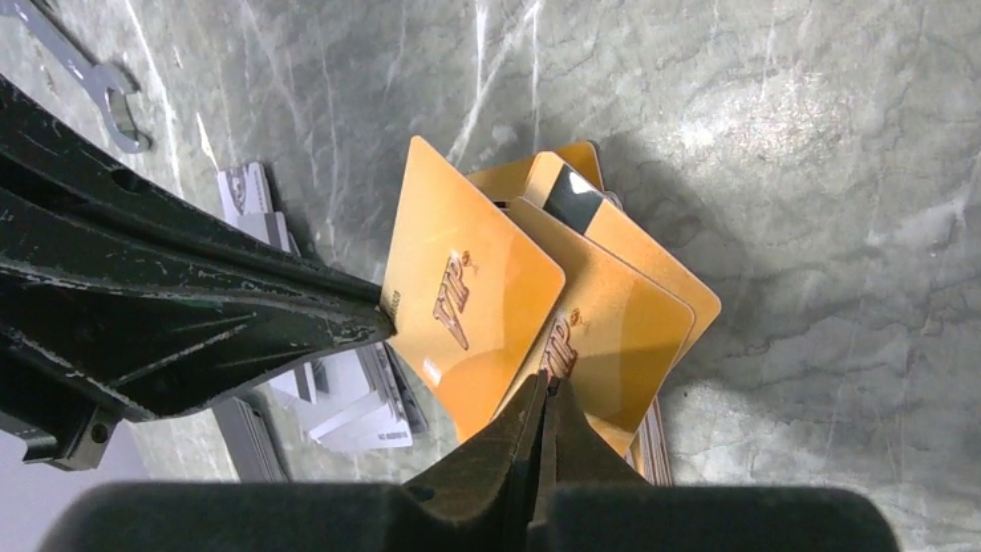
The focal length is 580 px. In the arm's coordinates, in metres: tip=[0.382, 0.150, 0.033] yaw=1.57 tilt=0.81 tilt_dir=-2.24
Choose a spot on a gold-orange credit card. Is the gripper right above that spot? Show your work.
Gold-orange credit card: at (608, 344)
Spot straight below the gripper: (601, 356)
Offset right in the picture: about 0.016 m
Offset up in the picture: about 0.016 m
Picture right, in the arm's axes = (cos(yaw), sin(yaw)) = (cos(1.57), sin(1.57)) = (0.001, 1.000)
Picture up, in the arm's axes = (-sin(yaw), cos(yaw)) = (-1.000, 0.001)
Move = offset right * picture right + offset up * picture up = 0.016 * (0.001, 1.000) + 0.016 * (-1.000, 0.001) = (-0.016, 0.016) m
New position = tip + move = (0.382, 0.150) + (-0.016, 0.016) = (0.366, 0.166) m
Distance to move = sqrt((-0.016)^2 + 0.016^2) = 0.023 m
Lined up (within 0.02 m)? 0.023 >= 0.02, so no
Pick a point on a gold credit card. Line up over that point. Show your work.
Gold credit card: at (562, 193)
Spot straight below the gripper: (601, 356)
Offset right in the picture: about 0.001 m
Offset up in the picture: about 0.050 m
Picture right, in the arm's axes = (cos(yaw), sin(yaw)) = (cos(1.57), sin(1.57)) = (0.001, 1.000)
Picture up, in the arm's axes = (-sin(yaw), cos(yaw)) = (-1.000, 0.001)
Move = offset right * picture right + offset up * picture up = 0.001 * (0.001, 1.000) + 0.050 * (-1.000, 0.001) = (-0.050, 0.001) m
New position = tip + move = (0.382, 0.150) + (-0.050, 0.001) = (0.332, 0.151) m
Distance to move = sqrt((-0.050)^2 + 0.001^2) = 0.050 m
Already lined up (within 0.02 m)? 0.050 >= 0.02, so no
